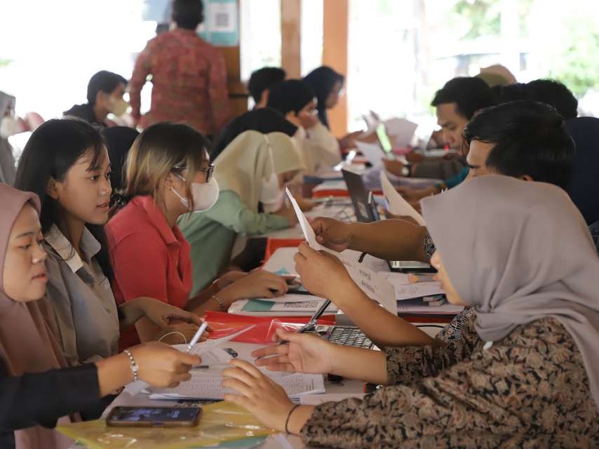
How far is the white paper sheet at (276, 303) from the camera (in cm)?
216.0
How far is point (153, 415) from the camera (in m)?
1.327
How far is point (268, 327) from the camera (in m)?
1.996
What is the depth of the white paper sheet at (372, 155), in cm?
492.2
